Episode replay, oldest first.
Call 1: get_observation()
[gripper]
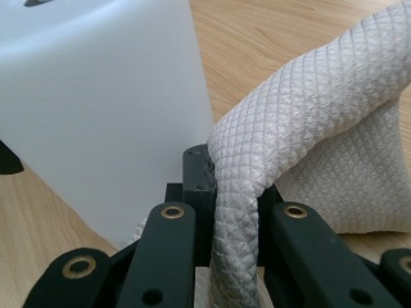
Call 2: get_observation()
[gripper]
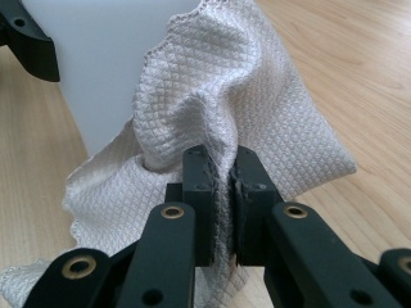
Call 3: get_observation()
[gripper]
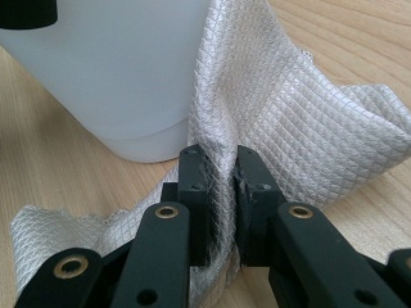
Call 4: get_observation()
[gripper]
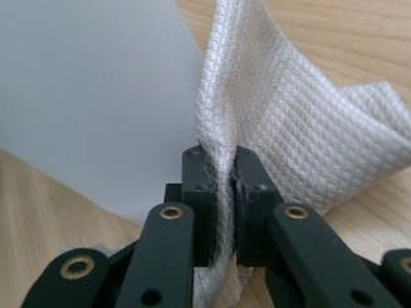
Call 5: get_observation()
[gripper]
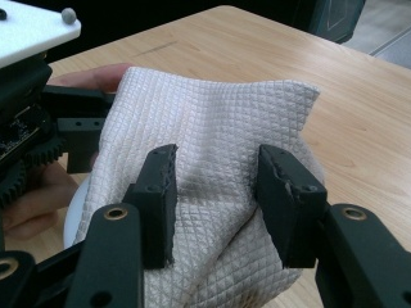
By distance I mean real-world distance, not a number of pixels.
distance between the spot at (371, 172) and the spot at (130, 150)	26 cm.
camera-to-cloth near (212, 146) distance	12 cm.
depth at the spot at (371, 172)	28 cm.
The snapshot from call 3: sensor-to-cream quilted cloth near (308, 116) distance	10 cm.
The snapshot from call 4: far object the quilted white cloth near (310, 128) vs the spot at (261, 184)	The quilted white cloth near (310, 128).
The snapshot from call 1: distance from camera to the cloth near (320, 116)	8 cm.
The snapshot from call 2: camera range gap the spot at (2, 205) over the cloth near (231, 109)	8 cm.
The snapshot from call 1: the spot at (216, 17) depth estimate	32 cm.
